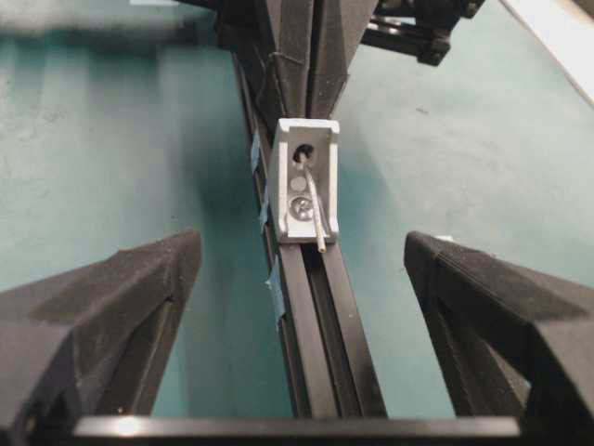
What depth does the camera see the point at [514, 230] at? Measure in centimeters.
26.1

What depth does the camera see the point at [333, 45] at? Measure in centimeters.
19.6

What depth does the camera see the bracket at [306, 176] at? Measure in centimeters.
19.4

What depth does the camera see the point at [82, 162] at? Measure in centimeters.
24.6

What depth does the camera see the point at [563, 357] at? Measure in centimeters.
8.9

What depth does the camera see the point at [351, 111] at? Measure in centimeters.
30.8

